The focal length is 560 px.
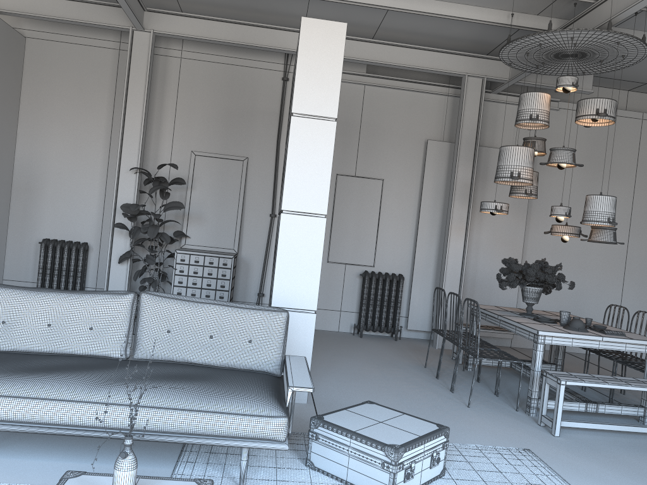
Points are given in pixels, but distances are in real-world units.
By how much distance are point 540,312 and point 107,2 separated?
674 cm

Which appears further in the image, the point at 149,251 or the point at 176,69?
the point at 176,69

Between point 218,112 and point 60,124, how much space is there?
2226 mm

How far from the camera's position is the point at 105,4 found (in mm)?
7385

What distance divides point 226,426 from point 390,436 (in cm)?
97

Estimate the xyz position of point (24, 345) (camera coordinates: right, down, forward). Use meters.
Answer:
(-1.89, 0.65, 3.55)

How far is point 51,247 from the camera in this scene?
7.71 metres

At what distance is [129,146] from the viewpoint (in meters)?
7.47

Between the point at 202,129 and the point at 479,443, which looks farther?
the point at 202,129

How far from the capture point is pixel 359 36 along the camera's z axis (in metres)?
8.08

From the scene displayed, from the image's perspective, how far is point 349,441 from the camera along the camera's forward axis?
10.9 feet

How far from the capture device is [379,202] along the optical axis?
8.44m

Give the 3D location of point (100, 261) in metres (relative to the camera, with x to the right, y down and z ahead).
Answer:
(-3.22, 0.27, 8.10)

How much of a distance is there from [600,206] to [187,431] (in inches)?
175

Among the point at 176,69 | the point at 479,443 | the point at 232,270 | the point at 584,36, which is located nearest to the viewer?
the point at 479,443

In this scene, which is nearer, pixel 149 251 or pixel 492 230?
pixel 149 251

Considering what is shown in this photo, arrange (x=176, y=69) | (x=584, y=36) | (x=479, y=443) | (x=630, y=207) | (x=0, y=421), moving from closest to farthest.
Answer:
(x=0, y=421), (x=479, y=443), (x=584, y=36), (x=176, y=69), (x=630, y=207)

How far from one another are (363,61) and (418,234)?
103 inches

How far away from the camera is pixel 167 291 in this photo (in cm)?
820

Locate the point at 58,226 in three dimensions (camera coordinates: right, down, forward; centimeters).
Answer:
(-380, -23, 803)

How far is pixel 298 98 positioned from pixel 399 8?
2639mm

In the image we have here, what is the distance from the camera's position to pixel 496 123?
859 cm

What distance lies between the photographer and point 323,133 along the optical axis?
4.73 meters
